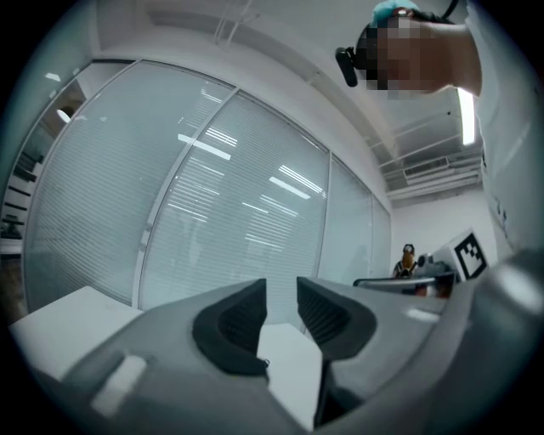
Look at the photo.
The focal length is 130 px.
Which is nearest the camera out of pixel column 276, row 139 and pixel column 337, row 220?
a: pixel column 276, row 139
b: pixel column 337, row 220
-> a
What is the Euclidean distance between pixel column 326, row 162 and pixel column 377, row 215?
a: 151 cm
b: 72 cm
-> a
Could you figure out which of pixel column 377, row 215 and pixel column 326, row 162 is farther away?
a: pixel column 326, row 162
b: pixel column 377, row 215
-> b
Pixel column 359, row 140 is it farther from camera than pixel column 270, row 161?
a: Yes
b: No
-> a
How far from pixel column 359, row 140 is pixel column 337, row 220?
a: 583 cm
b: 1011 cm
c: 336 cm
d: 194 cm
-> d
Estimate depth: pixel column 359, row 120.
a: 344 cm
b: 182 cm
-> b
